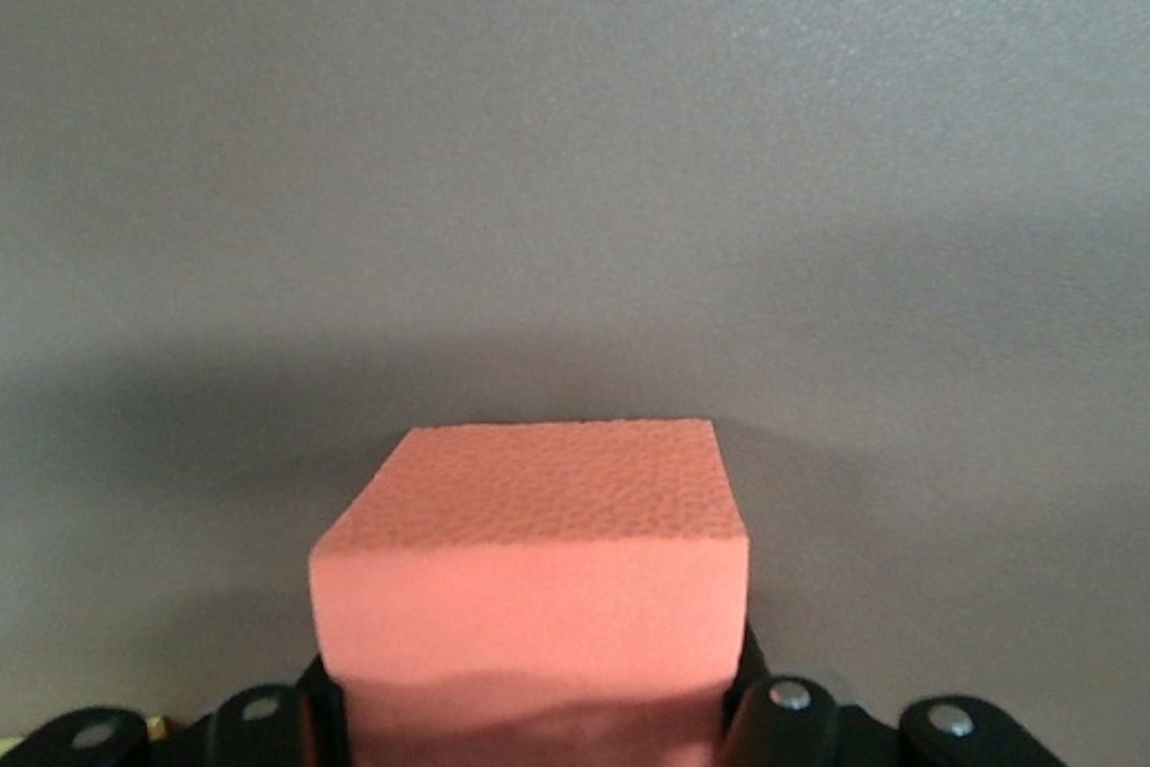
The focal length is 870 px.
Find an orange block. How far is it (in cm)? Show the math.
Position in the image: (531, 585)
Endpoints: (317, 625), (743, 625)
Size in the image = 743 − 317 = 426 px
True size ≈ 6.0 cm
Distance from the camera = focal length × true size / size in the image = 870 × 6.0 / 426 = 12.3 cm
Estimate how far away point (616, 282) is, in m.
0.173
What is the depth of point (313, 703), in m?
0.117
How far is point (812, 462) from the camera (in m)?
0.176
